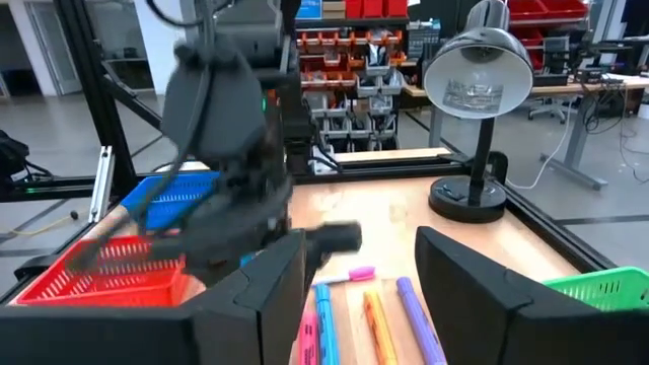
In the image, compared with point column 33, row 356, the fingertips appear higher.
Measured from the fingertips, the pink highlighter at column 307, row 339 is 25.4 cm away.
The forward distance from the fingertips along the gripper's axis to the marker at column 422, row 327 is 16.0 cm.
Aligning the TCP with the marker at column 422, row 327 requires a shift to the right.
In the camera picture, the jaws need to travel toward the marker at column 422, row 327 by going down.
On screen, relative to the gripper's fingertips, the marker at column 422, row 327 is lower.
